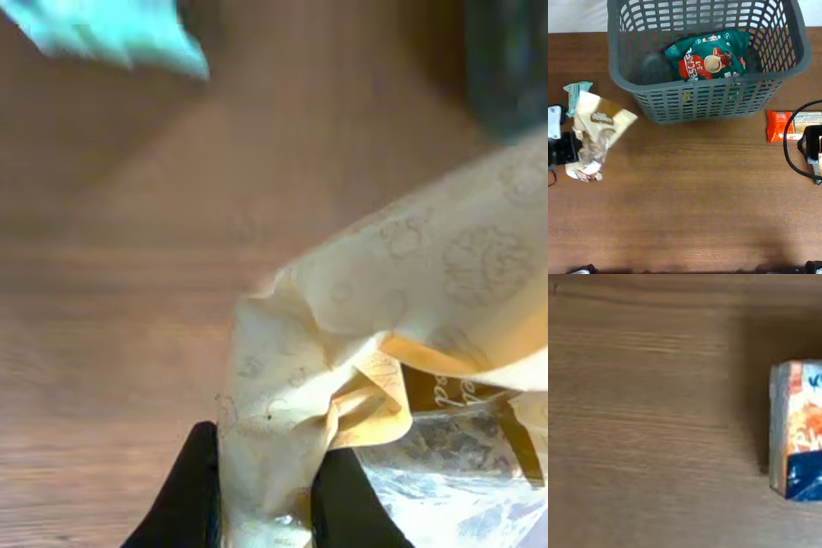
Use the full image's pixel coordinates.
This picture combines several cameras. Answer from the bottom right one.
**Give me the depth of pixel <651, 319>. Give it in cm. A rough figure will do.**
35 cm

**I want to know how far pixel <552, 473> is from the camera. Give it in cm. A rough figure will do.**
35 cm

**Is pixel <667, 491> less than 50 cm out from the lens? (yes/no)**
yes

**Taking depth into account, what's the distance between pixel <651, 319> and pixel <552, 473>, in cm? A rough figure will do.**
12 cm

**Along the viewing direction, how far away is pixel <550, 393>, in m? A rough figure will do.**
0.35 m

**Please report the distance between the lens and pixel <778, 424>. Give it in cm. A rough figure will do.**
32 cm

